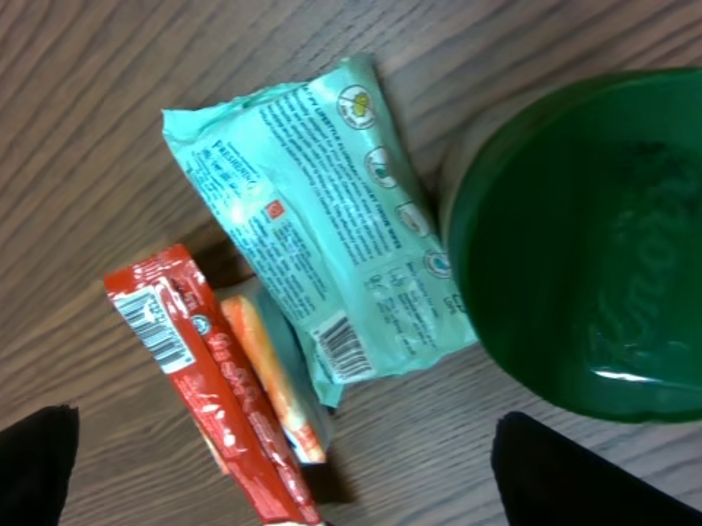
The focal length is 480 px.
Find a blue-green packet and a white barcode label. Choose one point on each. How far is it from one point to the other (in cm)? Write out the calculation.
Blue-green packet: at (288, 154), depth ≈ 14.9 cm
White barcode label: at (139, 307), depth ≈ 16.8 cm
Gap across the image ≈ 7.3 cm
Depth gap = 16.8 - 14.9 = 1.9 cm
Total distance = √(gap across the image² + depth gap²) = √(7.3² + 1.9²) = 7.5 cm
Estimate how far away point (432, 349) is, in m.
0.17
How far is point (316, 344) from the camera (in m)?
0.18
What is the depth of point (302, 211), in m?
0.16
